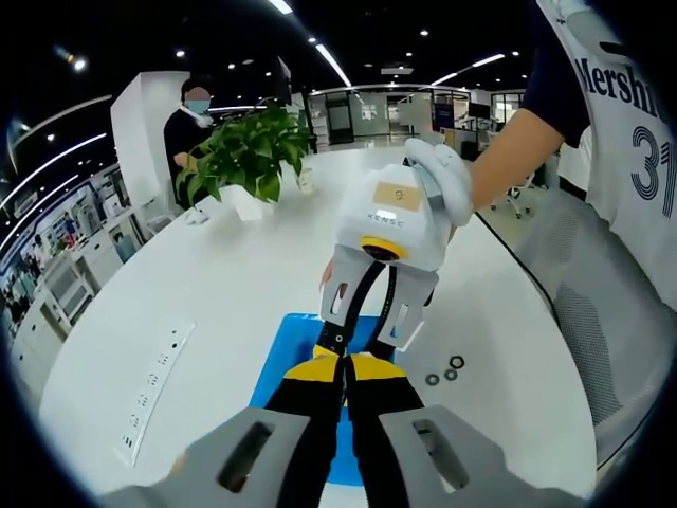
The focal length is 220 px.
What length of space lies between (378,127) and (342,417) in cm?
657.2

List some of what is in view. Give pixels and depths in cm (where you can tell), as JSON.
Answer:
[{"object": "large white table", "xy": [212, 287], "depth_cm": 38.1}, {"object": "power strip", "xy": [153, 392]}]

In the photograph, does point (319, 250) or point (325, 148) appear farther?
point (325, 148)

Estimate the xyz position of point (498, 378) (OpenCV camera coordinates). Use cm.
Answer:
(17.7, 13.9, 17.7)

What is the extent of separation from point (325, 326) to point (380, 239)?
93 millimetres

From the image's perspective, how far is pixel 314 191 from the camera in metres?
0.769

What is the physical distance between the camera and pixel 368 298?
319mm

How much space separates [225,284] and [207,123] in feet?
3.907

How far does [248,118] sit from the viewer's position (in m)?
0.489

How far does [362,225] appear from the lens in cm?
11.6

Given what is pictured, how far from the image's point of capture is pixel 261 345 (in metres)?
0.266

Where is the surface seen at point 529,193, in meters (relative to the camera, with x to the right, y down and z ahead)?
(3.049, -1.012, 2.572)

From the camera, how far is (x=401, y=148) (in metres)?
1.464

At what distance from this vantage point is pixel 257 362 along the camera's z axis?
0.243 meters

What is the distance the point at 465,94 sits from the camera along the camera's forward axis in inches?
167.27

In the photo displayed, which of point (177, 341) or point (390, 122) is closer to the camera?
point (177, 341)

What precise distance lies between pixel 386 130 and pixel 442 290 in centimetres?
636.9

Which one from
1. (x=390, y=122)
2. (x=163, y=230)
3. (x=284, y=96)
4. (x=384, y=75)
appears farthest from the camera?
(x=390, y=122)
